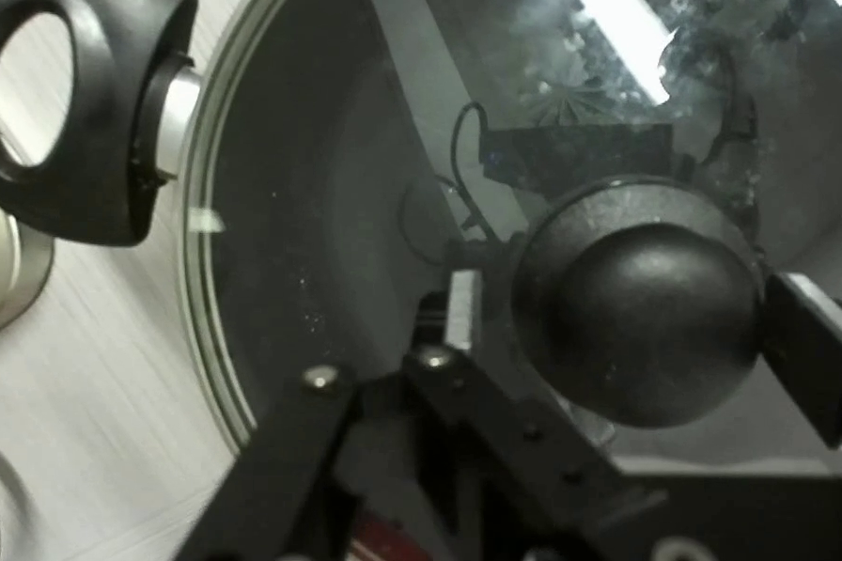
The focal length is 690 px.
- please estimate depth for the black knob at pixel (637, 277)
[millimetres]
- 148 millimetres
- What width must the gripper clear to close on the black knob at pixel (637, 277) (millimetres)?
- 56 millimetres
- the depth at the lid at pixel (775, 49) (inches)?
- 6.9 inches
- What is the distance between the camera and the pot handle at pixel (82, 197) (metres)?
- 0.205 metres
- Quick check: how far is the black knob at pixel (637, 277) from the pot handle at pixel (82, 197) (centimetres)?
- 16.5 centimetres
